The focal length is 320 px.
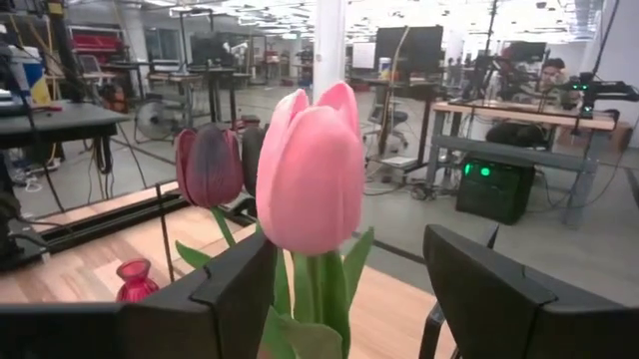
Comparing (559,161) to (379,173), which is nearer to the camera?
(559,161)

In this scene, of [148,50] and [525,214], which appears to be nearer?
[525,214]

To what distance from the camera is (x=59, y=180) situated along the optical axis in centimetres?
309.9

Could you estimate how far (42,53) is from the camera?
124.6 centimetres

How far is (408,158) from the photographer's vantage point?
3714 millimetres

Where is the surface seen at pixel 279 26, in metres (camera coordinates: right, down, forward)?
(-0.646, -2.416, 5.040)

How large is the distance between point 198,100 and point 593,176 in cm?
470.2

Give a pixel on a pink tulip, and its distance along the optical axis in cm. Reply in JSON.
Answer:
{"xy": [310, 165], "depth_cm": 7.9}

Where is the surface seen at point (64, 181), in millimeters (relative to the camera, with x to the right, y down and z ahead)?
(-2453, 8, 3075)

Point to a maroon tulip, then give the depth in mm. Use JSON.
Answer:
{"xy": [210, 165], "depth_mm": 181}

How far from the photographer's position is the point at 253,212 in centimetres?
75.1

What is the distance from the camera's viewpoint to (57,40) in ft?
4.157

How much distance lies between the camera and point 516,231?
2392mm

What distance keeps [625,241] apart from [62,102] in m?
3.458

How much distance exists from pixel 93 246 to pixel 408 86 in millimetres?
2935

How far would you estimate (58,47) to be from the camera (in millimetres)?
1278

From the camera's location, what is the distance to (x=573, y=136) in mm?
2504

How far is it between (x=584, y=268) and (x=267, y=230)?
256.6cm
